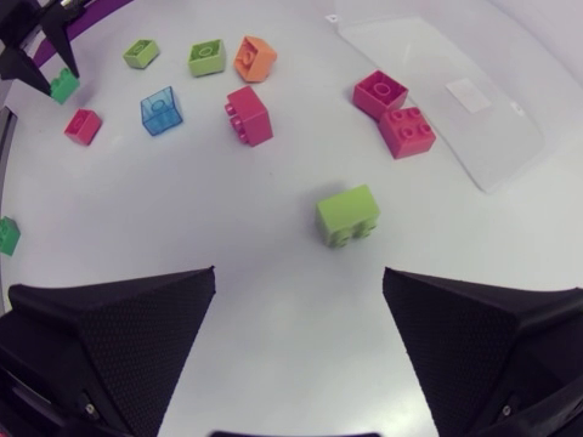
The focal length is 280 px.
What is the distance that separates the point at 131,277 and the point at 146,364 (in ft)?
0.47

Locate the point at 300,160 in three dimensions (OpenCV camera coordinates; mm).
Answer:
(6, -41, 196)

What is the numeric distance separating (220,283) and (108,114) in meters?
0.22

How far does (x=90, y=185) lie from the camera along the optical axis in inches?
8.09

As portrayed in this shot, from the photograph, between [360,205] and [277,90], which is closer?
[360,205]

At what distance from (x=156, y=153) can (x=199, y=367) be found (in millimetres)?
169

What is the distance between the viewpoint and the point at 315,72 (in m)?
0.23

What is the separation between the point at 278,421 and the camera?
0.14 meters

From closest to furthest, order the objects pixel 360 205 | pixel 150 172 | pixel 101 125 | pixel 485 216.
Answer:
pixel 360 205 < pixel 485 216 < pixel 150 172 < pixel 101 125

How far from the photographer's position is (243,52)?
0.713ft

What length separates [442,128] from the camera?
7.80 inches

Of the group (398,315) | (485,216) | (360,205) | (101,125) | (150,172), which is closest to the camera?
(398,315)

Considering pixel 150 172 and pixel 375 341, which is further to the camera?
pixel 150 172

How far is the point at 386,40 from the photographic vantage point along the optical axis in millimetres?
240

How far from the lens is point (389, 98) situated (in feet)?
0.63

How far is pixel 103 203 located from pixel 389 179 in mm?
232

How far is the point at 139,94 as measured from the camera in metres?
0.24

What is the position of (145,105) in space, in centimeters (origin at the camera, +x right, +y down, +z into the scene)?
(-12.8, -9.6, 20.1)

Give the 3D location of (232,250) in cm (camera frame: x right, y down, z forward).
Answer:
(-3.9, 2.1, 17.7)

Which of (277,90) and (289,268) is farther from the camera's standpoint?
(277,90)

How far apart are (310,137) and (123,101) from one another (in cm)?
20.9

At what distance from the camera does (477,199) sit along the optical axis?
0.18m

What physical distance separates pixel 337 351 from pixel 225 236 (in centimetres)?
10.3
